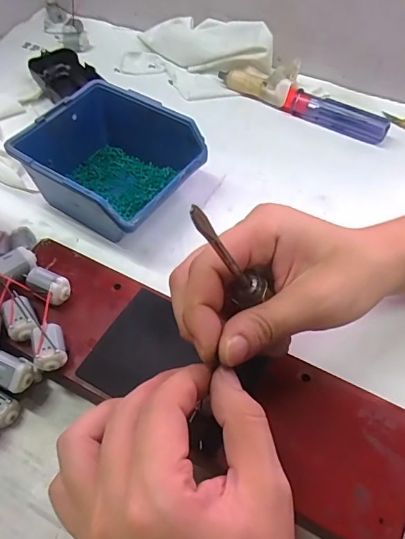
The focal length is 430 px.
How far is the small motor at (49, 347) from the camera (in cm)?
27.2
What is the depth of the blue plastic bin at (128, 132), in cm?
36.2
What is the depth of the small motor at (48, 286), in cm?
29.5
